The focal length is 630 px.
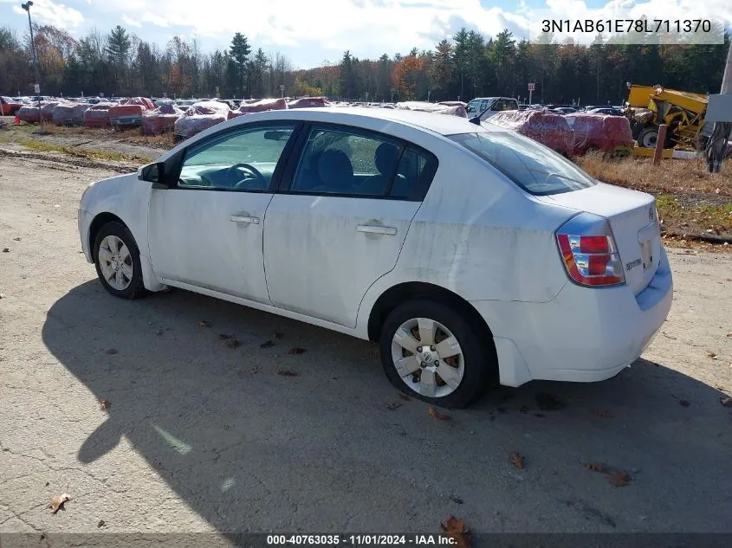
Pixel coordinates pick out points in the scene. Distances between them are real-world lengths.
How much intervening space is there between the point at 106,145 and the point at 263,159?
21989 millimetres

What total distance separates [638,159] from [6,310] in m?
18.3

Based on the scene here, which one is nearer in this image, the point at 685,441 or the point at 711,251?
the point at 685,441

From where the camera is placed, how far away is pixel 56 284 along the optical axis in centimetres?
606

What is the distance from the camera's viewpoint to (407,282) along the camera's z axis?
372 centimetres

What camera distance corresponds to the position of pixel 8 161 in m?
18.2

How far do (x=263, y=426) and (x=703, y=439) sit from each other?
2498 millimetres

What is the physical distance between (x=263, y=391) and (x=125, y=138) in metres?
25.4

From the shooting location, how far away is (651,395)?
159 inches

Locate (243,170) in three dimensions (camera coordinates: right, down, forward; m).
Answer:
(-0.91, -0.77, 4.66)

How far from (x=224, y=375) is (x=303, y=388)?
576mm

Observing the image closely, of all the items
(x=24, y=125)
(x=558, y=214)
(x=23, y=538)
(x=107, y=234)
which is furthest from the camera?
(x=24, y=125)

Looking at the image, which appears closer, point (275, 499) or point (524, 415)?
point (275, 499)

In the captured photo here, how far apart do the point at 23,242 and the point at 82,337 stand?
359cm

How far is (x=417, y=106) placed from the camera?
31109 millimetres

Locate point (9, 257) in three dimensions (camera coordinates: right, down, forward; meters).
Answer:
(-3.96, -0.18, 6.95)

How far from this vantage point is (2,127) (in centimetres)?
3678

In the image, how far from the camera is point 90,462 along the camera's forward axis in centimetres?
321

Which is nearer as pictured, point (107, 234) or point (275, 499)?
point (275, 499)

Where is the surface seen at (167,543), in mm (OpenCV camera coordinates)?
(-847, 1150, 2670)

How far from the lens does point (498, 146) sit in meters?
4.00

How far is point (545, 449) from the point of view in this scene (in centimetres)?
341

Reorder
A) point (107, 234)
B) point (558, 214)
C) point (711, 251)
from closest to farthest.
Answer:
point (558, 214)
point (107, 234)
point (711, 251)
